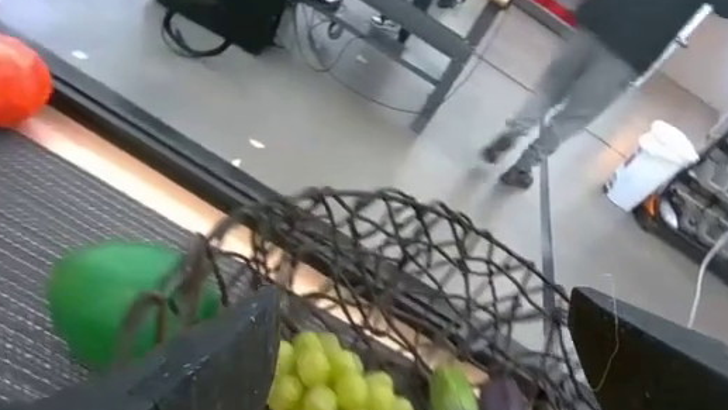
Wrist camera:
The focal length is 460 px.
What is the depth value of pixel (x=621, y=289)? 2.34 m
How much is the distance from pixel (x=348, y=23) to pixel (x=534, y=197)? 1.57 m
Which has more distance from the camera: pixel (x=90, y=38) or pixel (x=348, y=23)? pixel (x=348, y=23)
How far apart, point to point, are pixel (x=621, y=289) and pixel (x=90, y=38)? 2.73 m
